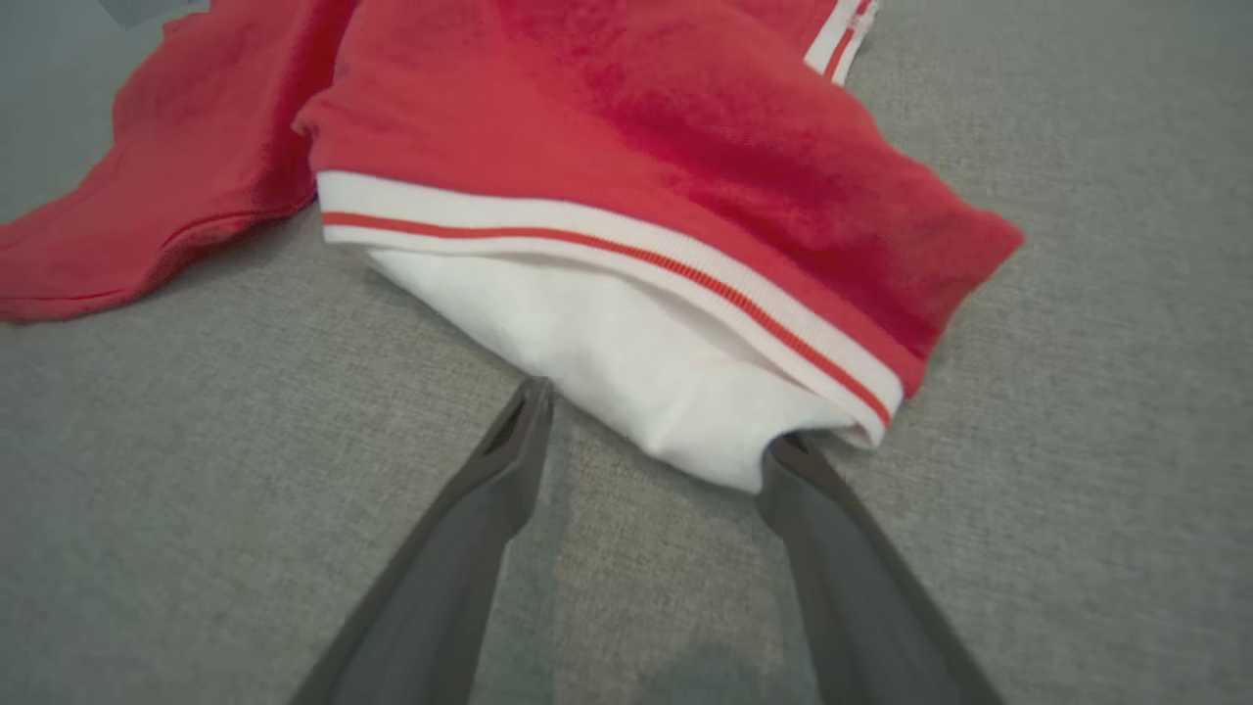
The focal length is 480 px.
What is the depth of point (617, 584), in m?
0.091
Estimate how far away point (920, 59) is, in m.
0.170
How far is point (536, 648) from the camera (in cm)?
8.8
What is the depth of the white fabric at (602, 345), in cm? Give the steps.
True span ≈ 3.1 cm
Endpoints: (567, 399), (642, 285)
Apparent span = √((642 − 567)² + (399 − 285)²) = 136 px
Depth = focal length × true span / apparent span = 480 × 3.1 / 136 = 10.9 cm
